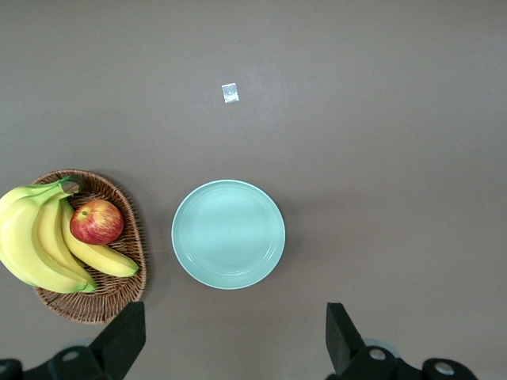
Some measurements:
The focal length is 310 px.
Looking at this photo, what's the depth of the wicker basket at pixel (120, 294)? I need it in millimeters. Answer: The depth is 561 mm.
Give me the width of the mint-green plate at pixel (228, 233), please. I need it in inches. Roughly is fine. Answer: 8 in, roughly.
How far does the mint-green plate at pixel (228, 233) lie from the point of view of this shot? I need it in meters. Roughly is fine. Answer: The camera is 0.55 m from the mint-green plate at pixel (228, 233).
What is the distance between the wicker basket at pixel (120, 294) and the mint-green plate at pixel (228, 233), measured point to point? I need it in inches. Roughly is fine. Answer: They're about 9 in apart.
